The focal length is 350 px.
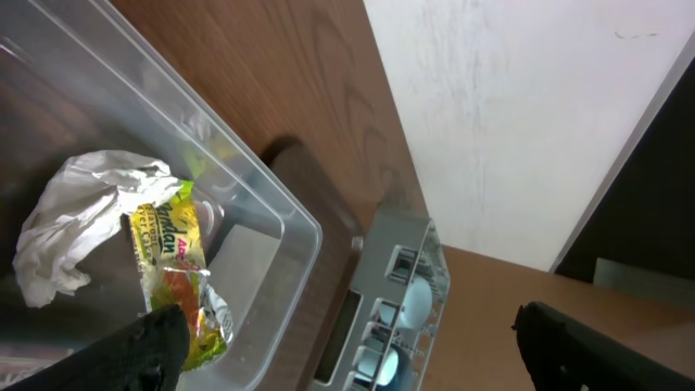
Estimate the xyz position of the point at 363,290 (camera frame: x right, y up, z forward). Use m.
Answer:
(0.022, -0.159, 0.596)

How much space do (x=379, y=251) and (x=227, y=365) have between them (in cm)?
40.1

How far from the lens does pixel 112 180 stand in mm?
192

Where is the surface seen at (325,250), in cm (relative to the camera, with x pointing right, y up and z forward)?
(-3.5, -7.7, 50.5)

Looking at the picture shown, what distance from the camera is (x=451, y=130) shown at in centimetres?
64.0

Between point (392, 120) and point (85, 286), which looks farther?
point (392, 120)

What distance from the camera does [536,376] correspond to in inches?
3.45

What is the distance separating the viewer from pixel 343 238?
1.793ft

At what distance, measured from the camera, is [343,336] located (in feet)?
1.875

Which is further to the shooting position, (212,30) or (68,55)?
(212,30)

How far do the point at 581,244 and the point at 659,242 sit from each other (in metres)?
0.164

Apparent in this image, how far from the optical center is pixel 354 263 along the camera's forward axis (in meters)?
0.598

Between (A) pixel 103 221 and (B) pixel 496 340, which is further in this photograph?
(B) pixel 496 340

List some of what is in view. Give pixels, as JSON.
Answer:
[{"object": "green-yellow wrapper", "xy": [174, 261]}, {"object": "clear tub", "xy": [276, 206]}]

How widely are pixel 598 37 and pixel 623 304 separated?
0.930 m

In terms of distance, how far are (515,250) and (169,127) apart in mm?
1027

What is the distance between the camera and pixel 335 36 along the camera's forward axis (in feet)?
1.385

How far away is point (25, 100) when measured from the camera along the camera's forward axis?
0.181 metres
